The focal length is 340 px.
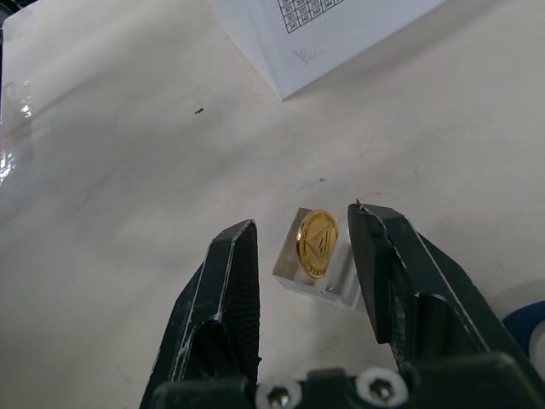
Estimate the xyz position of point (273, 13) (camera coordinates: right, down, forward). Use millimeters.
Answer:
(3, -87, 153)

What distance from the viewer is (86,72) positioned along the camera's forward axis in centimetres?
28.5

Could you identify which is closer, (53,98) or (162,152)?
(162,152)

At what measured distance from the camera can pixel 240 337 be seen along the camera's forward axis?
0.069m

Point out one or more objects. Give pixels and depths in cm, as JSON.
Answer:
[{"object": "gold coin", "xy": [318, 242], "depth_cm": 11.0}]

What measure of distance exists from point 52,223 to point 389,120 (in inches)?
7.77

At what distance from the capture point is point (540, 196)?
12.4 centimetres

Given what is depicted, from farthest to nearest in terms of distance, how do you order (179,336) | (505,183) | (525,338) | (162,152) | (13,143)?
(13,143) → (162,152) → (505,183) → (525,338) → (179,336)

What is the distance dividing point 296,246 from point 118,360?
88mm

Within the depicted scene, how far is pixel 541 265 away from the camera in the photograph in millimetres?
112

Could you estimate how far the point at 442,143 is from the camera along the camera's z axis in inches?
5.85

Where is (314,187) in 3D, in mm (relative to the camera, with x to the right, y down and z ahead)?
(22, -7, 157)

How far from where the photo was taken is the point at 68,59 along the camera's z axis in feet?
1.009

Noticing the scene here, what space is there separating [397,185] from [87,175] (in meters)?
0.183

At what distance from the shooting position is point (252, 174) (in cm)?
17.2

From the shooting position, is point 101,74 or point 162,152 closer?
point 162,152

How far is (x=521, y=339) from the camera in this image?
9.6 centimetres

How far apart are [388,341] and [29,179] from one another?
0.816 ft
